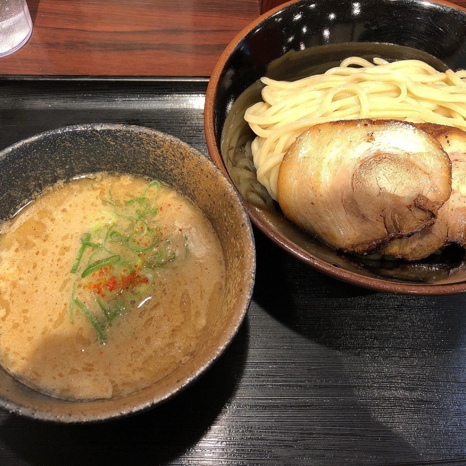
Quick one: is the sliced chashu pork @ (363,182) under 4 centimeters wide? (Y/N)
N
